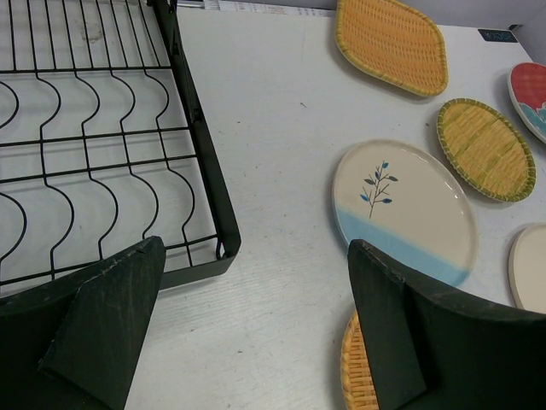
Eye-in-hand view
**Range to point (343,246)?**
About 37.8 cm.

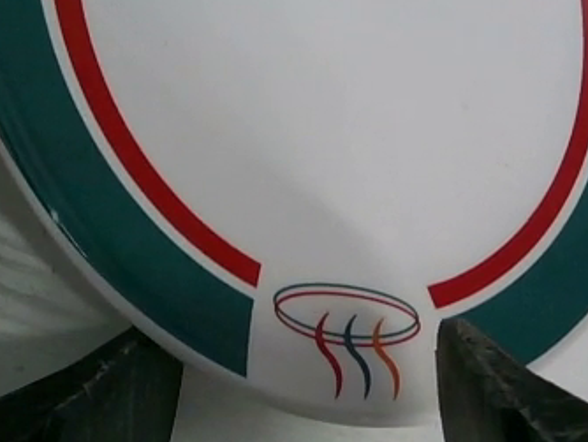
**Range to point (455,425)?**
About 11.7 cm.

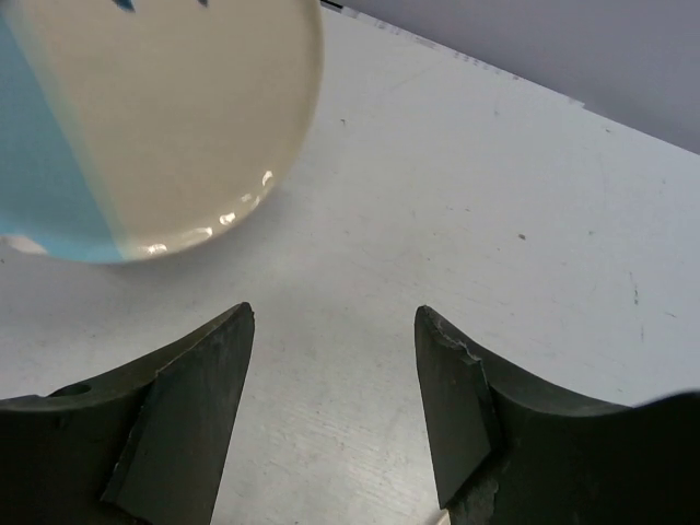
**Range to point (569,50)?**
About 48.6 cm.

